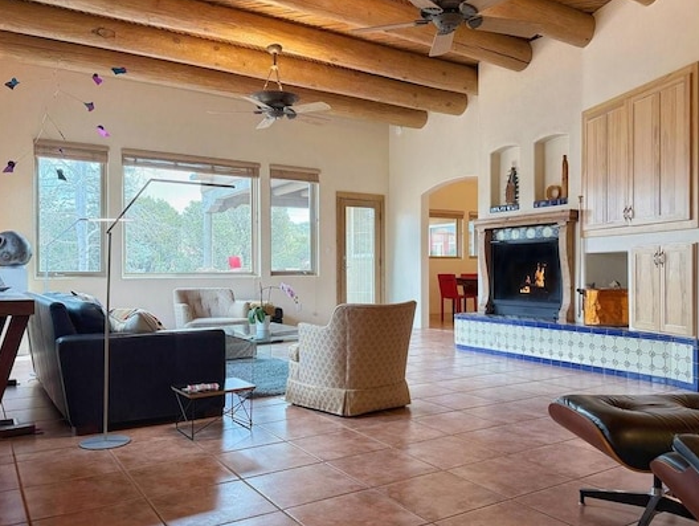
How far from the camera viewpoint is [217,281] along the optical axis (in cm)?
879

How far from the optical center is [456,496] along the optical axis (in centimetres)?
266

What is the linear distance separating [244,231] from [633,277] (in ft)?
18.6

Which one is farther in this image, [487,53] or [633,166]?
[487,53]

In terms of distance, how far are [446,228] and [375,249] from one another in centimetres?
230

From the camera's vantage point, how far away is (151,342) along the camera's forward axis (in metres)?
3.91

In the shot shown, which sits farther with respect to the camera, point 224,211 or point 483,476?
point 224,211

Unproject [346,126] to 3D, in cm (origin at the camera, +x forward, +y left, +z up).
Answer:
(995, 5, 231)

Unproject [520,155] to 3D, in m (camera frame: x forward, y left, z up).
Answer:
(7.11, -2.10, 1.31)

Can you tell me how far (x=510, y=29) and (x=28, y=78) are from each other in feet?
19.7

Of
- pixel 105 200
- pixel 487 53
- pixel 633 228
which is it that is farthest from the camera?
pixel 105 200

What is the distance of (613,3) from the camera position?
5793 mm

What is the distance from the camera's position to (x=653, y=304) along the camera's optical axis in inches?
205

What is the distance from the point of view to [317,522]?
2.39 metres

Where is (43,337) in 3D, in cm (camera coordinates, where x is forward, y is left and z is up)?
(436, 225, -55)

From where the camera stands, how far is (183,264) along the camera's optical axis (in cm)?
854

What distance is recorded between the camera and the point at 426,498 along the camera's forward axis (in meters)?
2.63

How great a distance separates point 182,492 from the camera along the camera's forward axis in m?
2.75

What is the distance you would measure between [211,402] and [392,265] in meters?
6.56

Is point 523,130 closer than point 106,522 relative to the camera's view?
No

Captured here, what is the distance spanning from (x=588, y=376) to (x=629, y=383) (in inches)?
16.6

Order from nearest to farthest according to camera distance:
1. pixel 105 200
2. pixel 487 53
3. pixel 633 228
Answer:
1. pixel 633 228
2. pixel 487 53
3. pixel 105 200

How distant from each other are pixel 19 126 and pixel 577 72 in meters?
6.65
